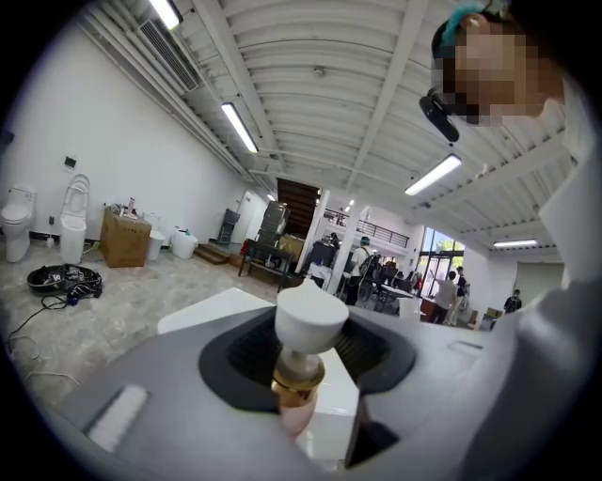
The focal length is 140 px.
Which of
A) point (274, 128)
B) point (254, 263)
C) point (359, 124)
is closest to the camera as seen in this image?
point (359, 124)

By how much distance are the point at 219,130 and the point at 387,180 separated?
359.2 centimetres

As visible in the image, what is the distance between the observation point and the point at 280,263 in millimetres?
3601

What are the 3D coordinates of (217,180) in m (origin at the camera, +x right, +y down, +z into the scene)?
(-2.269, -1.565, 3.246)

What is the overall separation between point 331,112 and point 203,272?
327.0 cm

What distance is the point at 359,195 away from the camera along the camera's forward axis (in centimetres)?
319.5

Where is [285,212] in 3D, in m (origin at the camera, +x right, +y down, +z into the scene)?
(-0.492, -0.724, 3.684)

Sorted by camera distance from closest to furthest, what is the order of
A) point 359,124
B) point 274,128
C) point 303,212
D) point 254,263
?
point 359,124 → point 274,128 → point 254,263 → point 303,212

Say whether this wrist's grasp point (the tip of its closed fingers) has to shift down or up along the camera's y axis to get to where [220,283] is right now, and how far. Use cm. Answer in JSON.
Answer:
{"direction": "down", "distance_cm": 68.8}

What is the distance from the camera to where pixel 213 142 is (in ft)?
7.365

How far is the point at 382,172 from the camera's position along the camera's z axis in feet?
7.666

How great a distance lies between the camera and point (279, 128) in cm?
206.4

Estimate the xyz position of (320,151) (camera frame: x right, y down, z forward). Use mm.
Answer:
(303, -1671, 2417)

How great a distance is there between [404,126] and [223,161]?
3812mm

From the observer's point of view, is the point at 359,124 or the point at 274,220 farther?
the point at 274,220

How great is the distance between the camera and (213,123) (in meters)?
2.150

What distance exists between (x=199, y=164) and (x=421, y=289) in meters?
10.128

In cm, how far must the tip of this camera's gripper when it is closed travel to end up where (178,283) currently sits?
235.4

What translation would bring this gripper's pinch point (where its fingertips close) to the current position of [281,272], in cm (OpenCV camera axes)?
(-48.9, 65.2, 287.7)

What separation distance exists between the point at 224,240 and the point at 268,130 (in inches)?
129.27

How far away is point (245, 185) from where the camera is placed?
175.84 inches

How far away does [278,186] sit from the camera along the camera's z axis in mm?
4023

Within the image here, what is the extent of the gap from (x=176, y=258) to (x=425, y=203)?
486.0cm

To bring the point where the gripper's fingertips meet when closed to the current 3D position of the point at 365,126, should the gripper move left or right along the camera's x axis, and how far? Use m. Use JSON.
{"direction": "right", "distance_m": 0.815}

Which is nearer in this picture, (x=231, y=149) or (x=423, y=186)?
(x=423, y=186)

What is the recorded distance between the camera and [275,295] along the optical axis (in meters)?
2.572

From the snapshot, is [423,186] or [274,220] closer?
[423,186]
